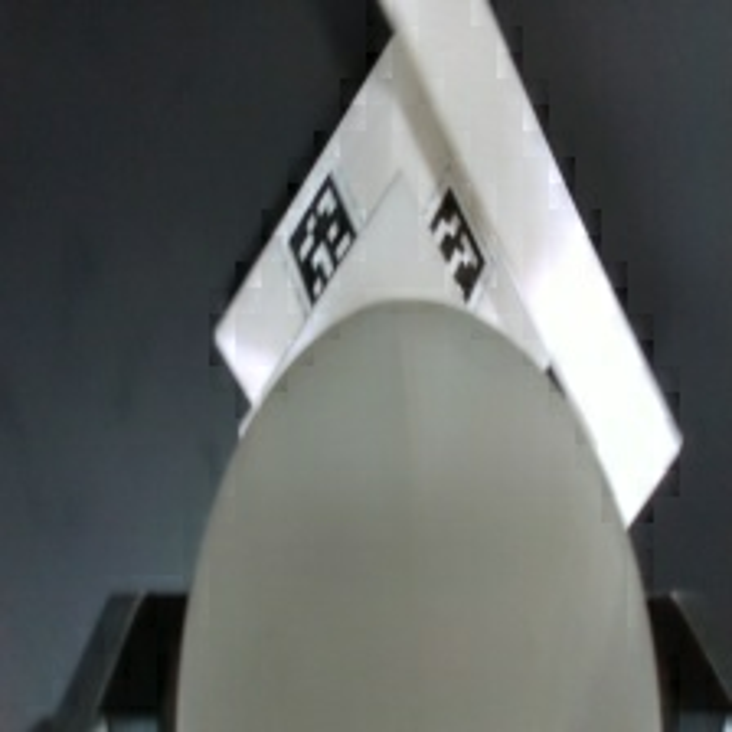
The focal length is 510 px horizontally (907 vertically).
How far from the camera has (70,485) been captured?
0.640 feet

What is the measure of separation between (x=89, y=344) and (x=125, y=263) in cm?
2.2

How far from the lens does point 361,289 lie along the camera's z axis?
0.122 m

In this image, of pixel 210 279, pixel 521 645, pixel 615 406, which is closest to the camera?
pixel 521 645

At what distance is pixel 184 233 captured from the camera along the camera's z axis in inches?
7.16

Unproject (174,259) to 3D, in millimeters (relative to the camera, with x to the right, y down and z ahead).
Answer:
(-70, -20, 183)

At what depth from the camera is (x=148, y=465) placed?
194 millimetres

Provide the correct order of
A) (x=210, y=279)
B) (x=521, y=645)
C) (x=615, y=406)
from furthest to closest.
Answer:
1. (x=210, y=279)
2. (x=615, y=406)
3. (x=521, y=645)

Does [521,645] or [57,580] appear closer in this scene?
[521,645]

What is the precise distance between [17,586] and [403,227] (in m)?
0.179

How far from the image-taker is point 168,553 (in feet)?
0.655

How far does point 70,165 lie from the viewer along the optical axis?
178 millimetres

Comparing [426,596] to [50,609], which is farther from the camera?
[50,609]

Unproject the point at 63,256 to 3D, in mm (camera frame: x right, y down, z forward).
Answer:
(-108, -21, 183)

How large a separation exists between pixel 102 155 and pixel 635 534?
0.210m

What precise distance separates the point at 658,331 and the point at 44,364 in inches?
8.78

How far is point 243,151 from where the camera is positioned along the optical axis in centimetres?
17.8

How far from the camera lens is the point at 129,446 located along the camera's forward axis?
0.633ft

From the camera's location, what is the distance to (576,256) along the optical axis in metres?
0.153

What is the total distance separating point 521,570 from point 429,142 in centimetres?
11.1

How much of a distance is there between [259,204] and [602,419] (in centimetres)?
12.0

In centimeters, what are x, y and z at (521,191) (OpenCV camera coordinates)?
(4.3, -2.8, 15.0)

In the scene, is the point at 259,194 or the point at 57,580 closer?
the point at 259,194
